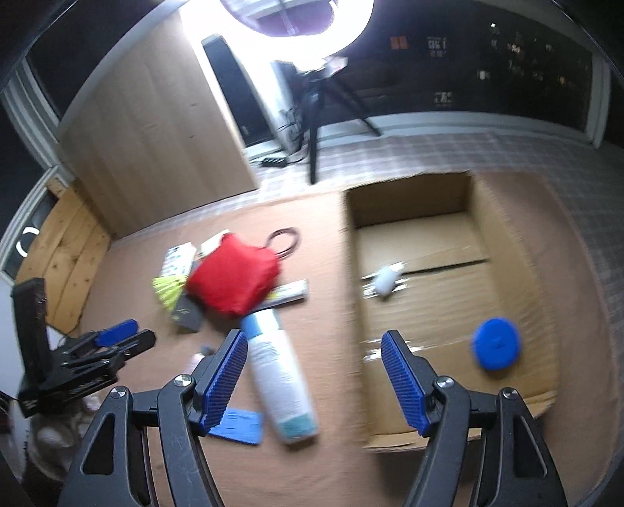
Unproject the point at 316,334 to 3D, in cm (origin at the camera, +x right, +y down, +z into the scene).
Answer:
(0.4, 6.8, 25.4)

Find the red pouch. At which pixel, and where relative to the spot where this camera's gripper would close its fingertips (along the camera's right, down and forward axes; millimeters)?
[234,279], offset (-93, -27, 146)

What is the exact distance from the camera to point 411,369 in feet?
0.256

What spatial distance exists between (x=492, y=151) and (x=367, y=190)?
0.308m

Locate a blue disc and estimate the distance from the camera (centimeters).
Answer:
(496, 343), 16.5 centimeters

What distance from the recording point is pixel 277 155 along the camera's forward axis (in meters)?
0.482

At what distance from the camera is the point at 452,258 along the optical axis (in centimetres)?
24.0

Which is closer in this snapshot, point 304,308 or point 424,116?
point 304,308

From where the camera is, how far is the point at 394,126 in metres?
0.410

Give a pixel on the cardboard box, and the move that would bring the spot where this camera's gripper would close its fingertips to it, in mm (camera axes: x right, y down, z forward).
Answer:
(429, 305), offset (118, -1, 95)

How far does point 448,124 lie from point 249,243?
0.467 m

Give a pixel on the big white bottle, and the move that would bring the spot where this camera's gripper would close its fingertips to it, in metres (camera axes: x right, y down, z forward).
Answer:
[278, 374], offset (-0.034, 0.062, 0.084)

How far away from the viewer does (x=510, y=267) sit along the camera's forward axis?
0.580ft

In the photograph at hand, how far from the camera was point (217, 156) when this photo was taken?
1.272ft

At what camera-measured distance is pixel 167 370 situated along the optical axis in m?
0.288

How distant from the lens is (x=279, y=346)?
0.771 ft

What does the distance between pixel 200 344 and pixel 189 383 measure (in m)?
0.257

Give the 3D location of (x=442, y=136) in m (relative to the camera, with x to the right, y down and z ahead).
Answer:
(0.256, -0.265, 0.371)

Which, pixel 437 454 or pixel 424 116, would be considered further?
pixel 424 116

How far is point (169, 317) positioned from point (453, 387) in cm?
39.4

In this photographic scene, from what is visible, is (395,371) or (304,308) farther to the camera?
(304,308)
